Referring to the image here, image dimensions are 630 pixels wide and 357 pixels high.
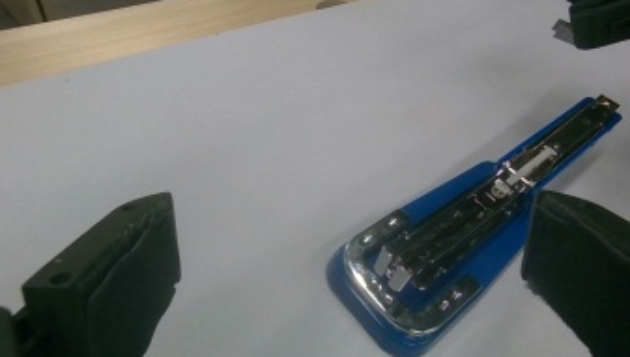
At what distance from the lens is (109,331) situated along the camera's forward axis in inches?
2.65

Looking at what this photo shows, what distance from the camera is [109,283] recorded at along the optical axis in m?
0.067

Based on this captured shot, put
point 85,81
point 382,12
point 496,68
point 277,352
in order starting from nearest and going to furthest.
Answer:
1. point 277,352
2. point 85,81
3. point 496,68
4. point 382,12

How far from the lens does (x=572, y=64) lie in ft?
1.220

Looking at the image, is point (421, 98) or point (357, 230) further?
point (421, 98)

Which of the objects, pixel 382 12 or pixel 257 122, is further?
pixel 382 12

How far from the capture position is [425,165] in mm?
254

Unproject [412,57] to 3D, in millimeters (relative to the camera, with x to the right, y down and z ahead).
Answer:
(80, -101, 338)

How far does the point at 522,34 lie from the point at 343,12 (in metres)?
0.179

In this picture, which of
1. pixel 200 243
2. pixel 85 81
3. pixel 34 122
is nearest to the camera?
pixel 200 243

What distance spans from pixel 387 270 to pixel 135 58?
0.226m

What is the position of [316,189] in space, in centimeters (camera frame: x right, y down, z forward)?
(0.1, 0.6, 22.7)

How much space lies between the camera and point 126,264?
7.2 centimetres

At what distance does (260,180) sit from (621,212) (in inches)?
8.85

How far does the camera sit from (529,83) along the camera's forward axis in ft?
1.115

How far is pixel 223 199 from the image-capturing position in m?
0.213

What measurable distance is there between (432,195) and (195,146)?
0.137 metres

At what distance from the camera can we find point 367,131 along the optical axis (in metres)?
0.266

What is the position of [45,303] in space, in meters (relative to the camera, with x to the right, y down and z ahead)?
(-0.041, 0.019, 0.060)

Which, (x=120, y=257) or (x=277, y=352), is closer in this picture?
(x=120, y=257)

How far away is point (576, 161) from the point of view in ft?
0.918

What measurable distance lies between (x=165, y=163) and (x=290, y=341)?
0.118 meters

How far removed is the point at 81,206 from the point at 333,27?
0.248 metres
